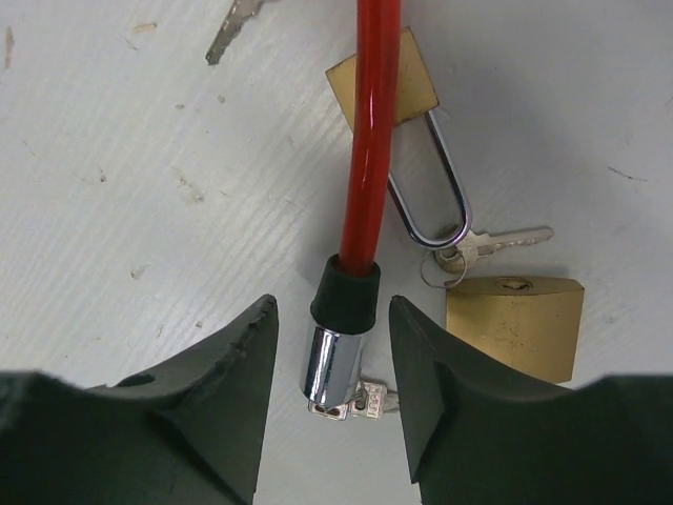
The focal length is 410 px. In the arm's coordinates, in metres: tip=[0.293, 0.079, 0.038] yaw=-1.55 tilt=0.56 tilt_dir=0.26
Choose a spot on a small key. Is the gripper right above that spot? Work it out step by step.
Small key: at (475, 246)
Where the gripper would land: (334, 303)
Offset right in the picture ≈ 0.050 m
Offset up in the picture ≈ 0.018 m
Picture right, in the arm's axes = (cos(yaw), sin(yaw)) = (cos(-1.55), sin(-1.55)) = (0.021, -1.000)
Picture up, in the arm's axes = (-sin(yaw), cos(yaw)) = (1.000, 0.021)
Move = offset right * picture right + offset up * picture up = 0.050 * (0.021, -1.000) + 0.018 * (1.000, 0.021) = (0.019, -0.050) m
Goal = tip + move = (0.293, 0.079) + (0.019, -0.050) = (0.312, 0.029) m
Distance to move = sqrt(0.019^2 + (-0.050)^2) = 0.053 m
Lined up (within 0.02 m)? 0.053 >= 0.02, so no
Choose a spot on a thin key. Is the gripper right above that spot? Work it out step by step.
Thin key: at (216, 52)
Where the gripper would land: (334, 303)
Offset right in the picture ≈ -0.045 m
Offset up in the picture ≈ 0.086 m
Picture right, in the arm's axes = (cos(yaw), sin(yaw)) = (cos(-1.55), sin(-1.55)) = (0.021, -1.000)
Picture up, in the arm's axes = (-sin(yaw), cos(yaw)) = (1.000, 0.021)
Move = offset right * picture right + offset up * picture up = -0.045 * (0.021, -1.000) + 0.086 * (1.000, 0.021) = (0.085, 0.047) m
Goal = tip + move = (0.293, 0.079) + (0.085, 0.047) = (0.378, 0.126) m
Distance to move = sqrt(0.085^2 + 0.047^2) = 0.097 m
Lined up (within 0.02 m)? 0.097 >= 0.02, so no
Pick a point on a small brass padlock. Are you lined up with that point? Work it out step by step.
Small brass padlock: at (519, 320)
Where the gripper would land: (334, 303)
Offset right in the picture ≈ 0.066 m
Offset up in the picture ≈ -0.003 m
Picture right, in the arm's axes = (cos(yaw), sin(yaw)) = (cos(-1.55), sin(-1.55)) = (0.021, -1.000)
Picture up, in the arm's axes = (-sin(yaw), cos(yaw)) = (1.000, 0.021)
Move = offset right * picture right + offset up * picture up = 0.066 * (0.021, -1.000) + (-0.003) * (1.000, 0.021) = (-0.002, -0.066) m
Goal = tip + move = (0.293, 0.079) + (-0.002, -0.066) = (0.291, 0.013) m
Distance to move = sqrt((-0.002)^2 + (-0.066)^2) = 0.066 m
Lined up (within 0.02 m)? 0.066 >= 0.02, so no
